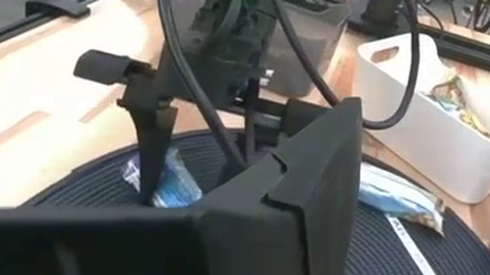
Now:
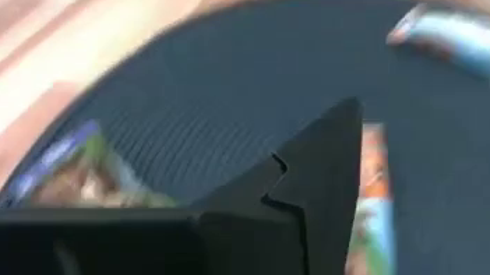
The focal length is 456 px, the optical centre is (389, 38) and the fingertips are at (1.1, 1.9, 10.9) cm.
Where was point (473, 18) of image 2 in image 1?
[373, 165]
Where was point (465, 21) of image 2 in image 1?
[368, 165]
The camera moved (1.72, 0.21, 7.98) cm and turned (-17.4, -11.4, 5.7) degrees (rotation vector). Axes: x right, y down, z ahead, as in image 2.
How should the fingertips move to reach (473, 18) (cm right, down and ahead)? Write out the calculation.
Match in image 1: (373, 165)
Lens distortion: small
With the camera's turn undone = (373, 165) rotated by (17.4, 11.4, -5.7) degrees = (470, 20)
Parallax in x = 470 - 473 = -3 px, too small to triangulate
Depth ≈ 35.2 cm
Right of the camera = (x - centre x) × depth / focal length = (473 - 389) × 35.2 / 456 = 6.5 cm
Down from the camera = (y - centre y) × depth / focal length = (18 - 38) × 35.2 / 456 = -1.5 cm
From the fingertips = (right, down, depth) - fingertips = (6.5, -1.5, 35.2) - (1.1, 1.9, 10.9) = (5.4, -3.4, 24.3) cm
Between the fingers? no
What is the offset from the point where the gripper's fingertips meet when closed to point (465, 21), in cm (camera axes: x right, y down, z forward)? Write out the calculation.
Match in image 1: (368, 165)
Lens distortion: small
With the camera's turn undone = (368, 165) rotated by (17.4, 11.4, -5.7) degrees = (465, 21)
Parallax in x = 465 - 465 = 0 px, too small to triangulate
Depth ≈ 34.8 cm
Right of the camera = (x - centre x) × depth / focal length = (465 - 389) × 34.8 / 456 = 5.8 cm
Down from the camera = (y - centre y) × depth / focal length = (21 - 38) × 34.8 / 456 = -1.3 cm
From the fingertips = (right, down, depth) - fingertips = (5.8, -1.3, 34.8) - (1.1, 1.9, 10.9) = (4.7, -3.2, 23.9) cm
Between the fingers? no
